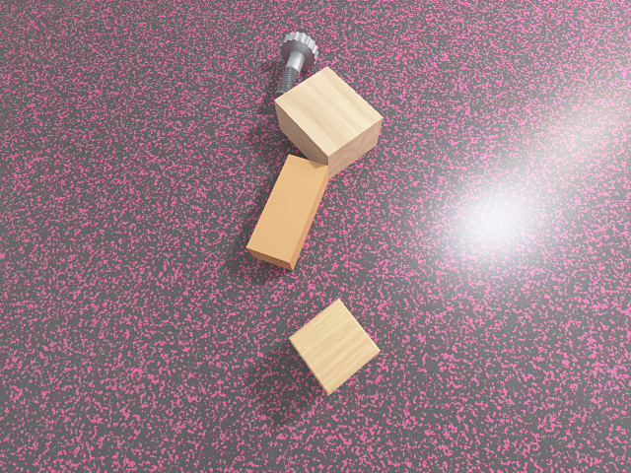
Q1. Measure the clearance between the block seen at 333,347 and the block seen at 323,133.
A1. Roughly 118 millimeters.

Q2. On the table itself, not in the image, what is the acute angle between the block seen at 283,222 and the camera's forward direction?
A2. Roughly 25°.

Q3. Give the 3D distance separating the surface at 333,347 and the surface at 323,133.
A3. Roughly 174 millimeters.

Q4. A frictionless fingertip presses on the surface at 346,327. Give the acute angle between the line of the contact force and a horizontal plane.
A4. Roughly 90°.

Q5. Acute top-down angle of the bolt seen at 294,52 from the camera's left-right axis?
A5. Roughly 74°.

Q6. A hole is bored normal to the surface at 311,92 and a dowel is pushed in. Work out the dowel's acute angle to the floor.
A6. Roughly 90°.

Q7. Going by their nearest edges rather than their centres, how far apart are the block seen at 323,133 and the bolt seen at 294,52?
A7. Roughly 9 millimeters.

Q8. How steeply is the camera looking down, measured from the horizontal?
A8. Roughly 70°.

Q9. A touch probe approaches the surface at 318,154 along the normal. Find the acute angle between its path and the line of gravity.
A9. Roughly 89°.

